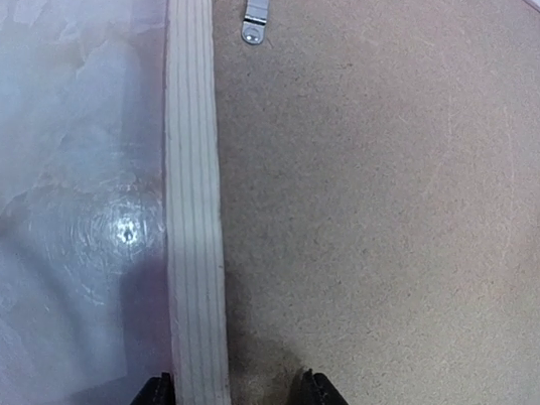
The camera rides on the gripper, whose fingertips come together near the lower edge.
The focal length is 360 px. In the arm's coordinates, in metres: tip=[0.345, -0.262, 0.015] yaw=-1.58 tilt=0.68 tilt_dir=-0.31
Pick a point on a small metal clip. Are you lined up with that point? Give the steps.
Small metal clip: pixel (256, 13)
Going straight down, the gripper lands at: (234, 389)
Error right in the image ≈ 0.011 m
Error up in the image ≈ 0.131 m
Image right, in the arm's axes = (cos(yaw), sin(yaw)) = (cos(-1.58), sin(-1.58)) = (-0.009, -1.000)
Image up, in the arm's axes = (-sin(yaw), cos(yaw)) = (1.000, -0.009)
Move = error right × image right + error up × image up = 0.011 × (-0.009, -1.000) + 0.131 × (1.000, -0.009) = (0.131, -0.012) m
Target = tip + move = (0.345, -0.262) + (0.131, -0.012) = (0.476, -0.274) m
Distance to move = √(0.131² + (-0.012)²) = 0.132 m
Lined up (within 0.02 m)? 0.132 ≥ 0.02, so no
